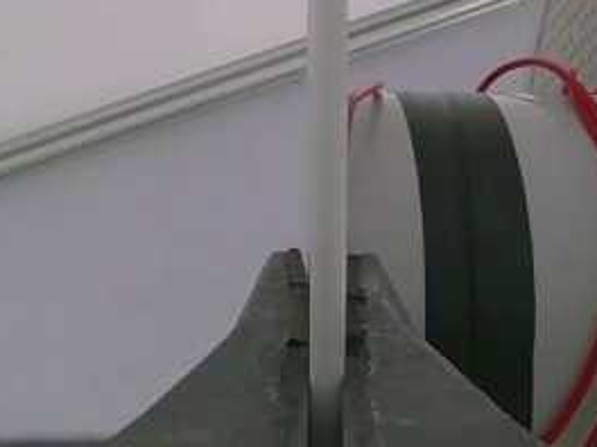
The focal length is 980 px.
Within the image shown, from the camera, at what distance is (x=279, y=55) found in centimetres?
106.0

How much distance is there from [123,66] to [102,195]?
0.465ft

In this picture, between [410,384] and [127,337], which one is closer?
[410,384]

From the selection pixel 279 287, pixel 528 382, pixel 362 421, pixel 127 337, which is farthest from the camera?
pixel 127 337

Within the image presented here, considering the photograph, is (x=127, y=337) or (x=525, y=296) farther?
(x=127, y=337)

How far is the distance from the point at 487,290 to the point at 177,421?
0.079m

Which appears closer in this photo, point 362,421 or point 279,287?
point 362,421

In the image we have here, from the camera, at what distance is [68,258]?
40.03 inches

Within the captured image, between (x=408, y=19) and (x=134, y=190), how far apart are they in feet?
1.157

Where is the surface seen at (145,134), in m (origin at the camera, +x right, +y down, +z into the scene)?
(-0.166, -0.099, 1.071)

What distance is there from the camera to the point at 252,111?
3.533ft

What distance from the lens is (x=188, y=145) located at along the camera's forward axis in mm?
1063

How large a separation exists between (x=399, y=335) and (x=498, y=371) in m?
0.050

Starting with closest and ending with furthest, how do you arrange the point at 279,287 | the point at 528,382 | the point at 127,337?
1. the point at 279,287
2. the point at 528,382
3. the point at 127,337

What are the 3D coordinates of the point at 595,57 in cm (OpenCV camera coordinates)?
(6.0, -3.3, 19.1)

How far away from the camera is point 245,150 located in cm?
105.9

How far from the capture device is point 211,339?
3.211ft

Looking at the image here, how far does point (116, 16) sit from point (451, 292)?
0.814 meters

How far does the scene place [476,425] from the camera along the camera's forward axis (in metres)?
0.085

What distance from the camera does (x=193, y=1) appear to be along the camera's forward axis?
0.941 metres

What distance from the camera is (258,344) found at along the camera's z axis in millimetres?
107

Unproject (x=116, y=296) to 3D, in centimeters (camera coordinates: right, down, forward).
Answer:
(-18.2, 7.3, 99.9)
